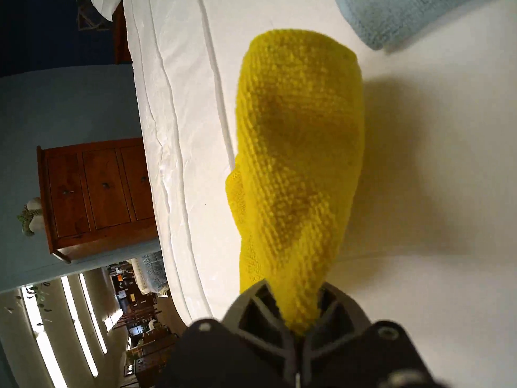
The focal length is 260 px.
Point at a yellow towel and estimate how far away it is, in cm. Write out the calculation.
Pixel: (291, 182)
Endpoints: (277, 303), (312, 32)
Size in the image = sqrt((312 - 277)^2 + (303 - 32)^2) = 273 px
Physical size ≈ 9.9 cm
Distance from the camera = focal length * physical size / size in the image = 260 * 9.9 / 273 = 9.4 cm
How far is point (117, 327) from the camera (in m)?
4.365
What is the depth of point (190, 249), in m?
0.412
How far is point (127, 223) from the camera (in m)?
1.406
